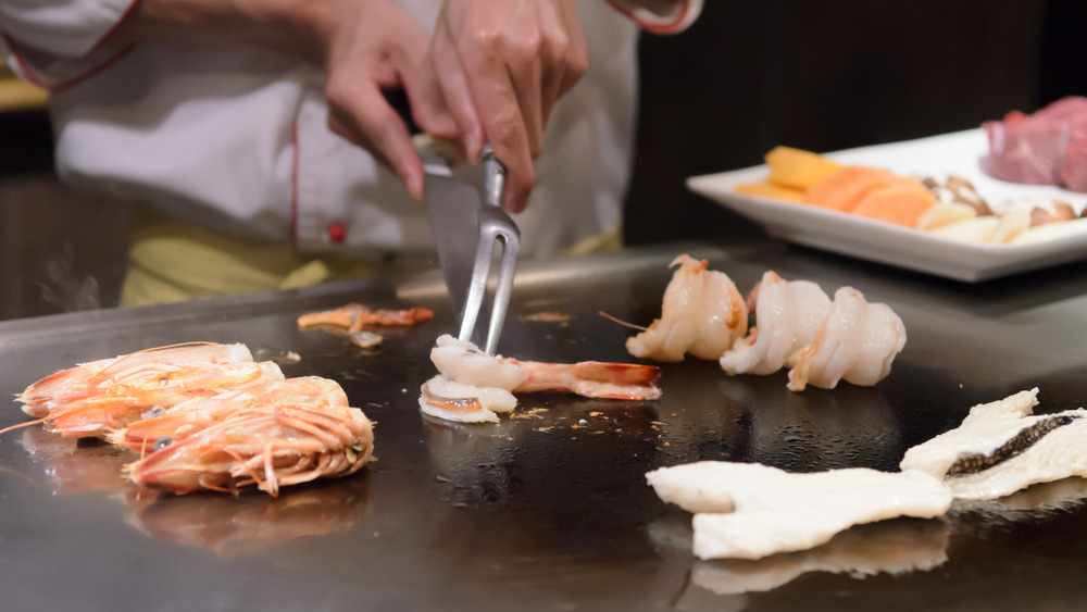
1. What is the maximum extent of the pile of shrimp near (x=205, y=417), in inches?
Physically, the pile of shrimp near (x=205, y=417) is about 7.3 in in length.
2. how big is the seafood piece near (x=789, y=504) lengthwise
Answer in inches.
Based on the photo, the length of the seafood piece near (x=789, y=504) is estimated at 5.5 in.
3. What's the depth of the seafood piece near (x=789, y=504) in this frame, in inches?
The seafood piece near (x=789, y=504) is at a depth of 27.3 in.
